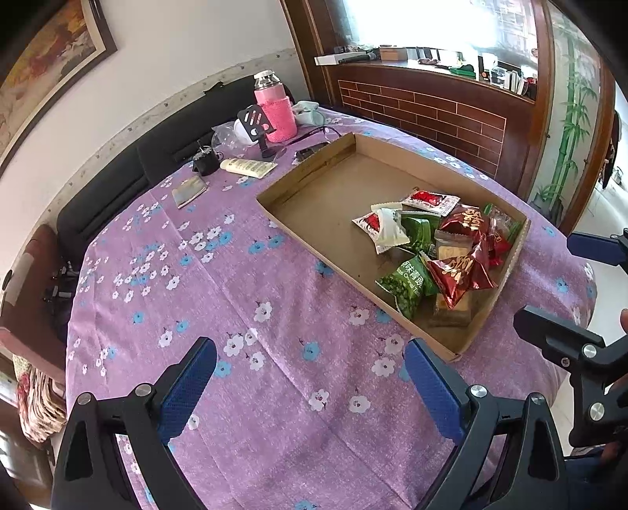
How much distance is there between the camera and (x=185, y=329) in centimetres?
27.8

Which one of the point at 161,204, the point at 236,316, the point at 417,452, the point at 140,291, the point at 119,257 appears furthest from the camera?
the point at 161,204

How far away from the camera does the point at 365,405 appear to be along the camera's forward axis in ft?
0.608

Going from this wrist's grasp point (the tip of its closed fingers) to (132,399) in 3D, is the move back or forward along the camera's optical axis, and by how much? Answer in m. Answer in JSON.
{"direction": "back", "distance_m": 0.075}

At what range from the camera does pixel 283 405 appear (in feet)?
0.659

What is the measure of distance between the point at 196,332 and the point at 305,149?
390mm

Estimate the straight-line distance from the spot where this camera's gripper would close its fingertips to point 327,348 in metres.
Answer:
0.106

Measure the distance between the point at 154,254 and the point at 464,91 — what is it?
107.7cm

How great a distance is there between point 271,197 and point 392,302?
0.707 ft

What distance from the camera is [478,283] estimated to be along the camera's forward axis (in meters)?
0.178

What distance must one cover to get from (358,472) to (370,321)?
0.148m

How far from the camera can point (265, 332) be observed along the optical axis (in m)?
0.249

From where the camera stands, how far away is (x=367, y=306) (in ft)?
0.791

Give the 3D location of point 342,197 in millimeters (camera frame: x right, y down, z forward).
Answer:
(45, -102, 324)

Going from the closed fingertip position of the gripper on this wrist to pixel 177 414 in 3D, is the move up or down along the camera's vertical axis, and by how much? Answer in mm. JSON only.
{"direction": "down", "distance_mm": 17}

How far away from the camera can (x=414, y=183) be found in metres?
0.310

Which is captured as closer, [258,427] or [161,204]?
[258,427]

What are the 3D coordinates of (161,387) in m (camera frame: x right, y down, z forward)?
(-0.053, 0.042, 0.067)

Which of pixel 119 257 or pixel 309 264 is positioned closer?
pixel 309 264

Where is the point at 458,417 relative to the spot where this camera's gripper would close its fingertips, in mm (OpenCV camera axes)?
(49, 14, -73)

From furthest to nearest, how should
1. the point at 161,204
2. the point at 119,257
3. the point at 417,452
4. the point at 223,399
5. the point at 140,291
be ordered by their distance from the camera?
1. the point at 161,204
2. the point at 119,257
3. the point at 140,291
4. the point at 223,399
5. the point at 417,452

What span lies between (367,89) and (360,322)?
3.987 ft

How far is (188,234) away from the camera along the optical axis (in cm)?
39.3

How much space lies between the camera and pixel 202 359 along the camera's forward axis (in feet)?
0.306

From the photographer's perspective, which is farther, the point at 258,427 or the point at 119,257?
the point at 119,257

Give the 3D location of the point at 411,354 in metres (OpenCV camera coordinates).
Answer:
(0.049, 0.040, 0.103)

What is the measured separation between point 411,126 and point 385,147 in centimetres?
80.2
